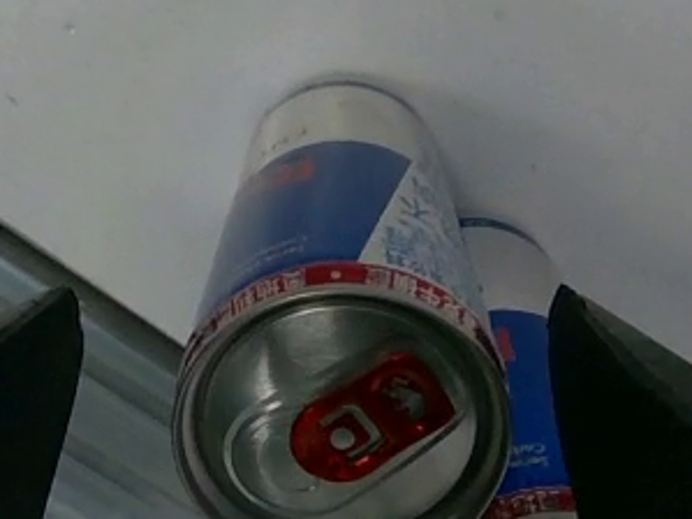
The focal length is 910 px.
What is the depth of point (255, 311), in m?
0.133
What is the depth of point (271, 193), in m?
0.173
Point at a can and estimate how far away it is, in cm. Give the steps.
Pixel: (341, 401)
Edges: (197, 326), (487, 326)
Apparent size = 487 - 197 = 290 px
True size ≈ 4.4 cm
Distance from the camera = focal length * true size / apparent size = 910 * 4.4 / 290 = 13.8 cm
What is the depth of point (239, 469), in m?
0.139
